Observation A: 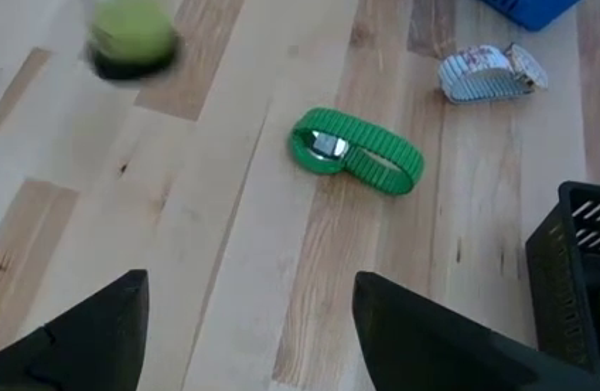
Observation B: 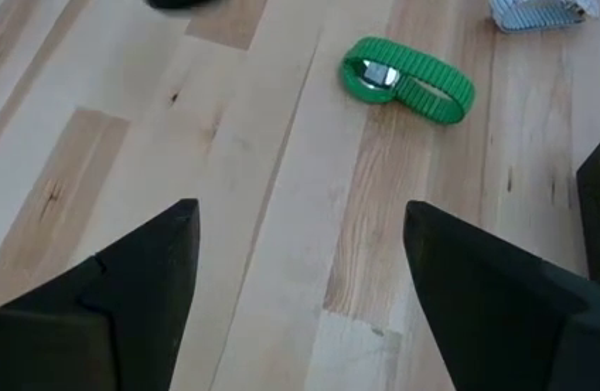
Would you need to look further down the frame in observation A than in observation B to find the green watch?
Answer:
Yes.
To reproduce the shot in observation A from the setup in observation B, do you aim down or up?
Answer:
Up.
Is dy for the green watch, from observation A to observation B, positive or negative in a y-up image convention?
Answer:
Positive.
